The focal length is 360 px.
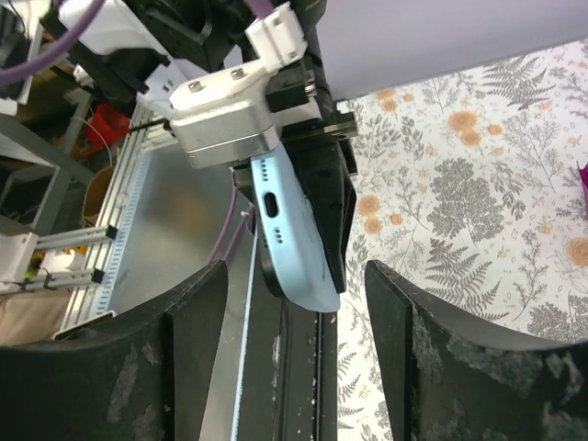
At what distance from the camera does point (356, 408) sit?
0.48 meters

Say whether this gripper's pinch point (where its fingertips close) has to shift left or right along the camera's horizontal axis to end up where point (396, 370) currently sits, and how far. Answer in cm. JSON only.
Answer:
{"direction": "right", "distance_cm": 3.0}

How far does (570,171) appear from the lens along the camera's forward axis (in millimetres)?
514

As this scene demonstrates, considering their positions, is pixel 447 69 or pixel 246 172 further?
pixel 447 69

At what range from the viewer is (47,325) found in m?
0.95

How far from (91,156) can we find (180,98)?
9.167 ft

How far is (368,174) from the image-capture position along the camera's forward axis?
2.114ft

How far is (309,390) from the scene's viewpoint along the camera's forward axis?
0.52m

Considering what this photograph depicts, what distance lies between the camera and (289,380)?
0.53 meters

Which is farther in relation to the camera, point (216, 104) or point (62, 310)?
point (62, 310)

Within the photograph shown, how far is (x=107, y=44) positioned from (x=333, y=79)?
499 mm

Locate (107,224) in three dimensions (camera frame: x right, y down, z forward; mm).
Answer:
(-440, 1, 826)

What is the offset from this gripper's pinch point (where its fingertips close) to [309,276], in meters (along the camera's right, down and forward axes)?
(0.007, 0.002, 0.000)

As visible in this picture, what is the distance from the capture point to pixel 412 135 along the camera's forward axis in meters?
0.65

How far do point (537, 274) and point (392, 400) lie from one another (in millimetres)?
466

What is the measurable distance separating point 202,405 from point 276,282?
5.4cm

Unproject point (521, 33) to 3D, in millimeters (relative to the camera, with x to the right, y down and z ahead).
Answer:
(410, -349, 651)

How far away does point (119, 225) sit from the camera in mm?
847

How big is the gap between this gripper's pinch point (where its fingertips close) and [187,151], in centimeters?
6.8

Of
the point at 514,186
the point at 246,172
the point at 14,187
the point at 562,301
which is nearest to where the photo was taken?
the point at 246,172

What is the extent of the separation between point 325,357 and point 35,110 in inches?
123.29

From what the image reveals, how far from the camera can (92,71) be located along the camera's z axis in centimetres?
42.3

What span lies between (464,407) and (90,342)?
0.07 meters

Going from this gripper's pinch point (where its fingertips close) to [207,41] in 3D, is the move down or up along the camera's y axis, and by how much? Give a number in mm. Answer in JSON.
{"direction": "up", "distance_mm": 149}

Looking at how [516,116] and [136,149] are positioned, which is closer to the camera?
[516,116]

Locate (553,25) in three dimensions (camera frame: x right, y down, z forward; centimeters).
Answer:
(45.5, -35.4, 63.3)

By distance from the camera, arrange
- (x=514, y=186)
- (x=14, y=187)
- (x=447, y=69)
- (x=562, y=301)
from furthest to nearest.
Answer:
(x=14, y=187)
(x=447, y=69)
(x=514, y=186)
(x=562, y=301)
